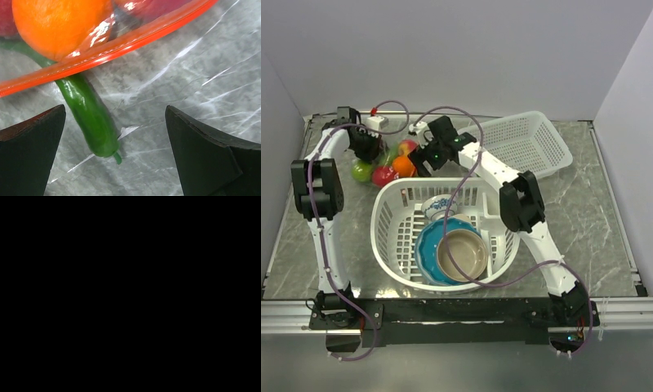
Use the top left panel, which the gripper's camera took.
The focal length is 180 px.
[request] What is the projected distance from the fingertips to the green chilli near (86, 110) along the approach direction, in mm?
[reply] 7 mm
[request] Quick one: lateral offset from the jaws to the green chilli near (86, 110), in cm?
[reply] left: 2.7 cm
